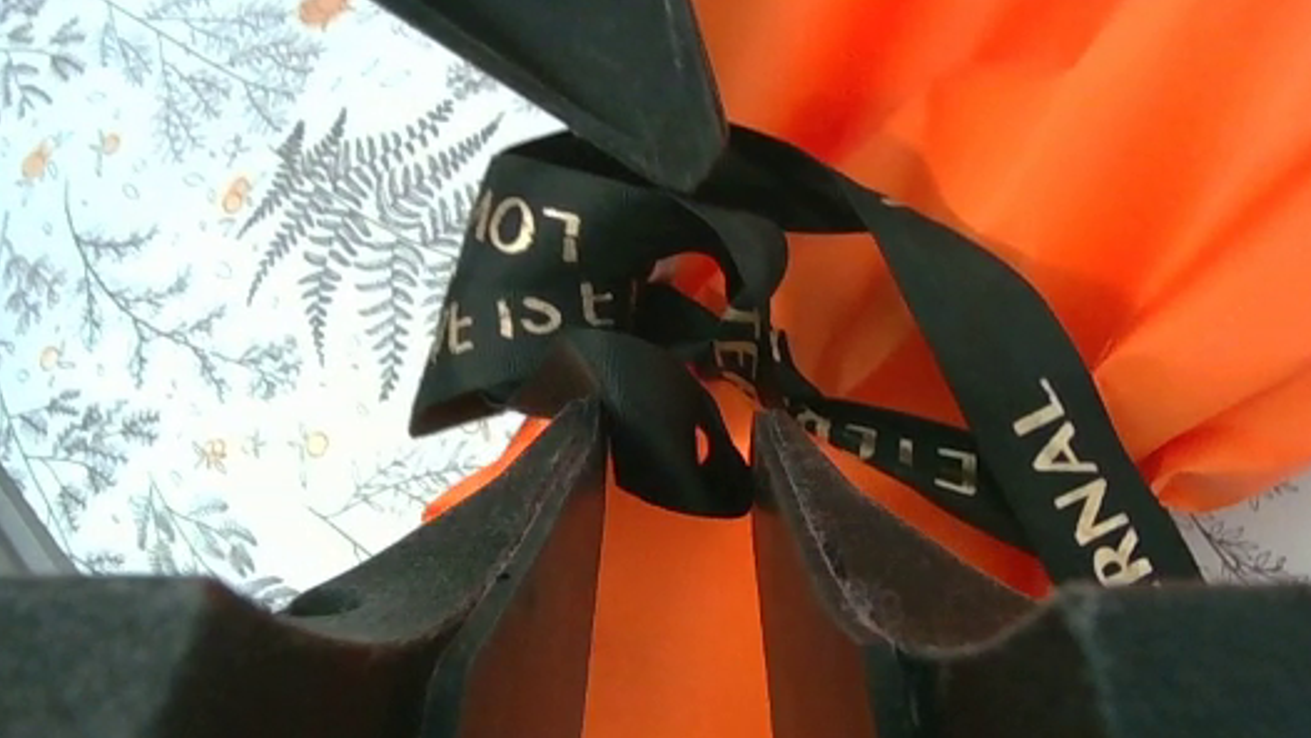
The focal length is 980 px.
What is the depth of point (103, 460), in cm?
34.3
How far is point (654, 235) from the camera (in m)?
0.186
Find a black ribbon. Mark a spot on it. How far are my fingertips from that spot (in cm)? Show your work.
Where the fingertips would meet: pixel (673, 429), depth ≈ 14.9 cm
Black ribbon: pixel (549, 270), depth ≈ 18.4 cm
Forward = object depth - fingertip depth = 18.4 - 14.9 = 3.5 cm
Right of the fingertips ≈ -2.4 cm
Down from the fingertips ≈ -2.5 cm
Total distance = sqrt(forward^2 + right^2 + down^2) = sqrt(3.5^2 + (-2.4)^2 + (-2.5)^2) = 4.9 cm
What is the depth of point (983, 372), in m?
0.174
